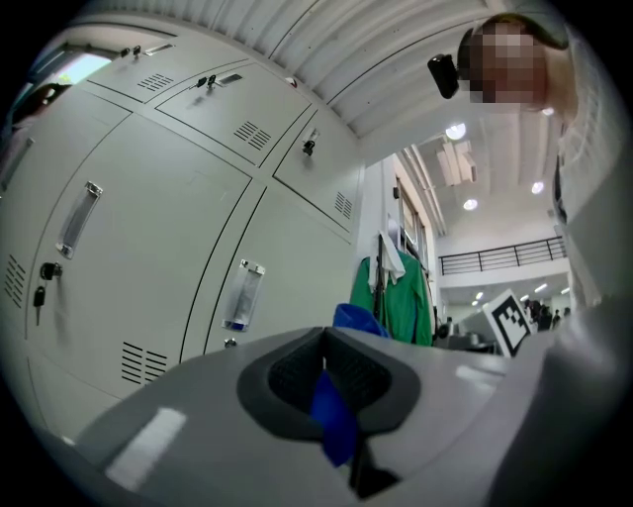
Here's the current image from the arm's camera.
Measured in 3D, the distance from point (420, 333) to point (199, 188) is 1203 mm.
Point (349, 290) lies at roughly 381 mm from the camera.
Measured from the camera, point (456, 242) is 4796 mm away.
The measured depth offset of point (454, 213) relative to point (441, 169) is 1160 mm.
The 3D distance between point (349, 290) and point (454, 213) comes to 6907 mm.
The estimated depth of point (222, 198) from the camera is 209 mm.
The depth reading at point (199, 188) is 186 mm.
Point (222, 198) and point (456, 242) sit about 7362 mm from each other.
